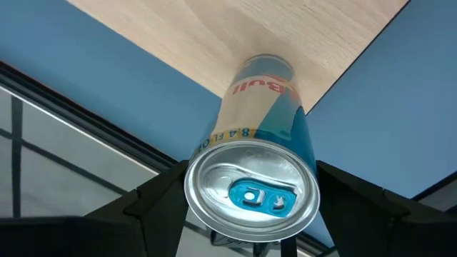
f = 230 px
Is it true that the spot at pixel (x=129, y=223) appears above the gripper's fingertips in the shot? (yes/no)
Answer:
No
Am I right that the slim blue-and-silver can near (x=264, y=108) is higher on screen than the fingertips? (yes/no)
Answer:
Yes
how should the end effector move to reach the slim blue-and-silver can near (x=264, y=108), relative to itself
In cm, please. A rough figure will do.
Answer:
Right: 1 centimetre, up: 3 centimetres, forward: 1 centimetre
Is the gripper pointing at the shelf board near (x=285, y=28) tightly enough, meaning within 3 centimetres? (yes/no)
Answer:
No
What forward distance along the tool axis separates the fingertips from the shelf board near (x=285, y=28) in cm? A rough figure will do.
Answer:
9 centimetres
